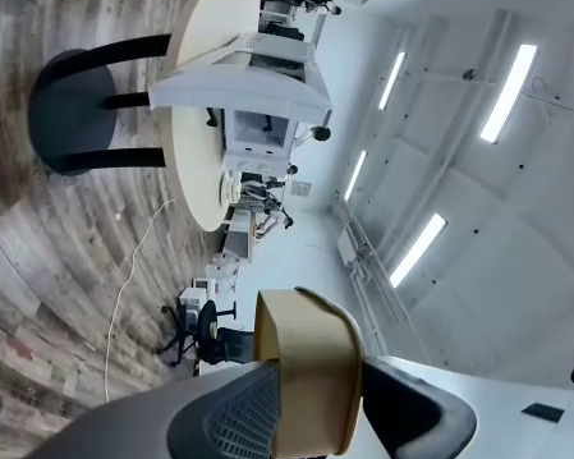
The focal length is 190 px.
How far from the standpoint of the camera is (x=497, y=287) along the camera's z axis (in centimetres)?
144.5

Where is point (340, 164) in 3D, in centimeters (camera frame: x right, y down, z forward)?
(140.7, -180.9, 508.8)

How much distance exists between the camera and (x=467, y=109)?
1918 millimetres

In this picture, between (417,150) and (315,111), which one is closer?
(315,111)

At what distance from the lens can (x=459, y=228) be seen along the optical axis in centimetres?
214.1

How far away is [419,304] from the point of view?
263.9cm

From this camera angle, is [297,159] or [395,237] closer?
[395,237]

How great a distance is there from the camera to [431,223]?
1876 mm

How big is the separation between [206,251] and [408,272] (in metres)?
3.043

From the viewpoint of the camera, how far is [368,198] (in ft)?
14.966

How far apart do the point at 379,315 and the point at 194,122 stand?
143.17 inches

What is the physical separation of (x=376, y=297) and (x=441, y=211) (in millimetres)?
1977

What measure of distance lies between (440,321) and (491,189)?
208.9 cm

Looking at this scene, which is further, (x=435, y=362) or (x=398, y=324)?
(x=398, y=324)

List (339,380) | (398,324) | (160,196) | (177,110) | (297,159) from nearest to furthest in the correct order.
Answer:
(339,380) → (177,110) → (160,196) → (398,324) → (297,159)

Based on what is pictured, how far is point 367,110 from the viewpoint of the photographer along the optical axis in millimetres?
4158

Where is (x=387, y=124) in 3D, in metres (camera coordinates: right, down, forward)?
(2.045, -2.332, 3.627)

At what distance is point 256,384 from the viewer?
0.072 m

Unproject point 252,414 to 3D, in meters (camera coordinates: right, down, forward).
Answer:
(-0.020, 0.083, 0.064)

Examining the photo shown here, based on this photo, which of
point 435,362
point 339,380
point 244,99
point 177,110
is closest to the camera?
point 339,380

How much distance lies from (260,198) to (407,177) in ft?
9.116

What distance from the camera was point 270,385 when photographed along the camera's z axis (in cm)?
8.1

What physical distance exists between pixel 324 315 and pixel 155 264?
1.806m
